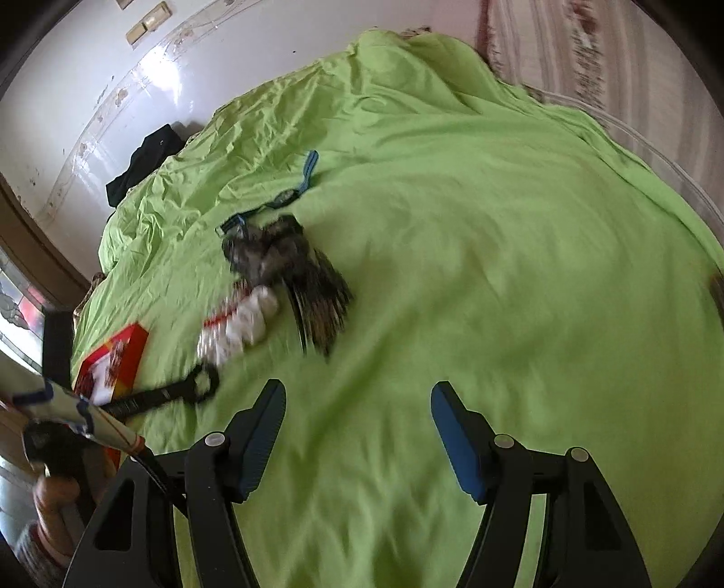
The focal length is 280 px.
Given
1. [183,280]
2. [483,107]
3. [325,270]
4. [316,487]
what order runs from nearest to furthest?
[316,487] → [325,270] → [483,107] → [183,280]

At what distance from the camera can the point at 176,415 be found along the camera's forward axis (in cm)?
22.6

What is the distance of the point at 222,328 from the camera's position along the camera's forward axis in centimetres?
24.7

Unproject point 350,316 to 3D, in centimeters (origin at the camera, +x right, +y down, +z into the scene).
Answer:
(-0.5, 0.3, 21.2)

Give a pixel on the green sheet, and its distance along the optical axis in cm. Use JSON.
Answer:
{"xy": [497, 225], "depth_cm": 20.1}

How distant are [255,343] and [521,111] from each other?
0.468 meters

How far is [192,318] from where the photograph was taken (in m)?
0.310

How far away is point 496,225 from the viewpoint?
0.201 meters

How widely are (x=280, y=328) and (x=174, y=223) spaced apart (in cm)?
49.7

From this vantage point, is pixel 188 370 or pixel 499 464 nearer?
pixel 499 464

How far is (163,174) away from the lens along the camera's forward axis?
486 millimetres

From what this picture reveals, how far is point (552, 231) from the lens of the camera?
0.564 ft

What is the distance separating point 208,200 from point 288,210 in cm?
25.0

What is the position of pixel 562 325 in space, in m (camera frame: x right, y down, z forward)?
(0.126, 0.008, 0.138)

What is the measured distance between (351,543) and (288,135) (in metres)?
0.544

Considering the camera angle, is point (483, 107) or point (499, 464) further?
point (483, 107)

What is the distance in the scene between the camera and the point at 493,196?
8.69 inches

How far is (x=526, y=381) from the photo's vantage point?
0.133 m
